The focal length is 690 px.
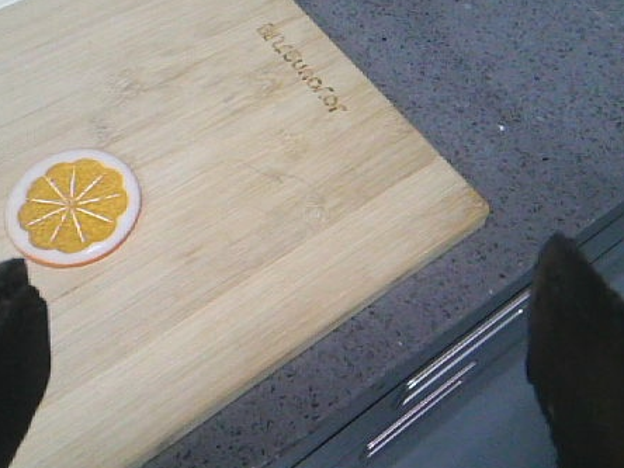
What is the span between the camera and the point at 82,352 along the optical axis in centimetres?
28.0

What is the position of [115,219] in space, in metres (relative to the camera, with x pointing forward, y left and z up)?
(0.303, 0.086, 0.006)

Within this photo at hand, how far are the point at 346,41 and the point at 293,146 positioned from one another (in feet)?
0.30

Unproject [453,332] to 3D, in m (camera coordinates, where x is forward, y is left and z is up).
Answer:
(0.319, -0.064, -0.044)

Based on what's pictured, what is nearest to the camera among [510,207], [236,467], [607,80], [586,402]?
[586,402]

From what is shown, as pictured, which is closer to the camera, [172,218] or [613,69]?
[172,218]

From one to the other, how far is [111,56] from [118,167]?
0.07 meters

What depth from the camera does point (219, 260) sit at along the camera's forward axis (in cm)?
30.1

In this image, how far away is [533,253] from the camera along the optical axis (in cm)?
32.9

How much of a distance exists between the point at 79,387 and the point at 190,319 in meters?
0.05

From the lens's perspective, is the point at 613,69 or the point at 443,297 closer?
the point at 443,297

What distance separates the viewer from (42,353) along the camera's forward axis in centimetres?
10.5

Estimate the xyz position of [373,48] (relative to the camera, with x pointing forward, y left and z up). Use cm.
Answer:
(38.3, -3.5, 10.5)

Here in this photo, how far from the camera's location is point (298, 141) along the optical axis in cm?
33.2

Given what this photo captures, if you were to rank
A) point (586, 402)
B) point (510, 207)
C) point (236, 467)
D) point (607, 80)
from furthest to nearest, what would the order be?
point (607, 80) → point (510, 207) → point (236, 467) → point (586, 402)

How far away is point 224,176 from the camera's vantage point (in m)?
0.32

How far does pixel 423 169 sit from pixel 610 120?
11.7 centimetres

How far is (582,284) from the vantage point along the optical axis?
9.6 centimetres

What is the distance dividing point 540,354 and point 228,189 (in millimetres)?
228

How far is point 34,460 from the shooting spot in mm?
261

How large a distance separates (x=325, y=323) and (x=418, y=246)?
5.5 cm

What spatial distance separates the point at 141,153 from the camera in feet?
1.06
